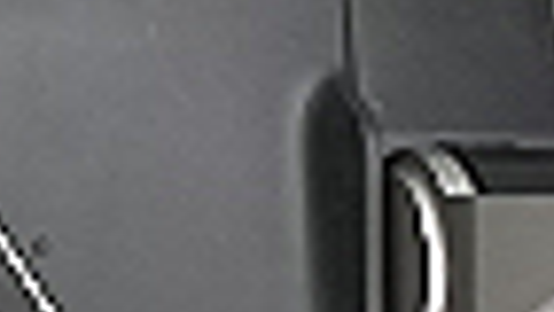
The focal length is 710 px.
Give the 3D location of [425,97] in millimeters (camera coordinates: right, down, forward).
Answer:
(102, -40, 483)

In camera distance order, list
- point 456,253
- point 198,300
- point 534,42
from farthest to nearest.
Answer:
point 534,42 → point 198,300 → point 456,253

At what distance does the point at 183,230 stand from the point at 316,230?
7.5cm

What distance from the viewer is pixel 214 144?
0.411 meters

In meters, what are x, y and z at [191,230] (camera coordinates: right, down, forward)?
(-0.048, 0.042, 0.398)

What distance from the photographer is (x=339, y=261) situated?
1.297 ft

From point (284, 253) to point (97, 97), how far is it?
0.138 metres

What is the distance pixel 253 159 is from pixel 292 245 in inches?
2.15

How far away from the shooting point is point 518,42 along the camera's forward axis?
51.5 cm

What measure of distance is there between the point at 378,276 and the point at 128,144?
0.158 m

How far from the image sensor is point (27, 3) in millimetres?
408

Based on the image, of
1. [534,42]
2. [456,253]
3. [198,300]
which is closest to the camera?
[456,253]

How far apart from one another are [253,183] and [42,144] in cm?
11.8

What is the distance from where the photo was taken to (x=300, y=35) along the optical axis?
0.435m

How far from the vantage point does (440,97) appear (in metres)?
0.487

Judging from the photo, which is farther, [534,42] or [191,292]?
[534,42]

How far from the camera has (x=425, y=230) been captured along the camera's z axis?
1.147ft

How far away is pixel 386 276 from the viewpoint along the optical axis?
37.4 cm

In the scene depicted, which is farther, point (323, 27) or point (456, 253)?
point (323, 27)

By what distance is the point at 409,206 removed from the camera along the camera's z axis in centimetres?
35.9

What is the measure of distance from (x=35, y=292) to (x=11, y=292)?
0.138 ft

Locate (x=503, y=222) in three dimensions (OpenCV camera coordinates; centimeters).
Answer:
(10.1, 3.0, 31.2)

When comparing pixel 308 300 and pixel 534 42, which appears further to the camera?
pixel 534 42
